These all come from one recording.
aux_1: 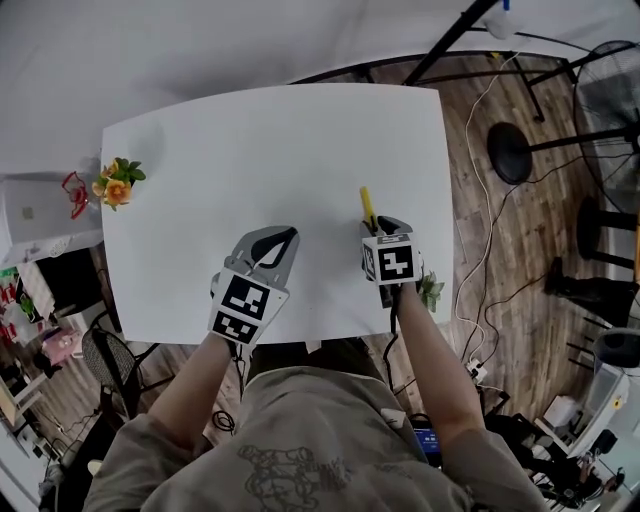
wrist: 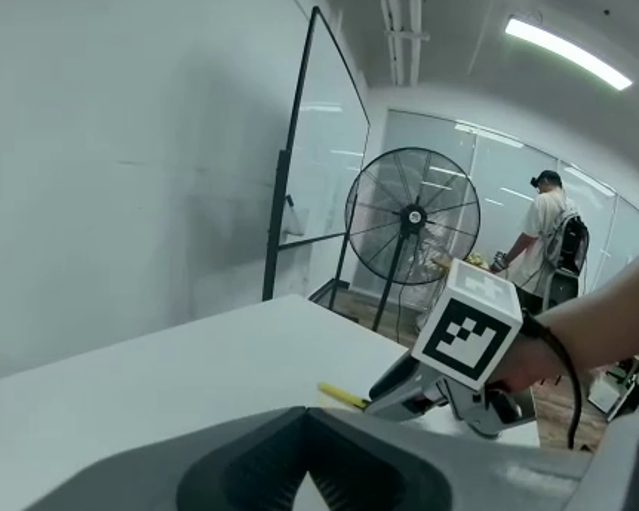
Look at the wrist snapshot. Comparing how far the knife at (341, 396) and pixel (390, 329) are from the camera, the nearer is the knife at (341, 396).
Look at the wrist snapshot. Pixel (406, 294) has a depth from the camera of 267.7 centimeters.
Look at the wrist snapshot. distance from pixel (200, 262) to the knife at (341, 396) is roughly 77.0 centimeters
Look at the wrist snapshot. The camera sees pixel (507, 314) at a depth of 13.7 centimeters.
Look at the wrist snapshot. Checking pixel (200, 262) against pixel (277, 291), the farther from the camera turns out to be pixel (277, 291).
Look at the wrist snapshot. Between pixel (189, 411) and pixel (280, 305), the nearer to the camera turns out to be pixel (189, 411).
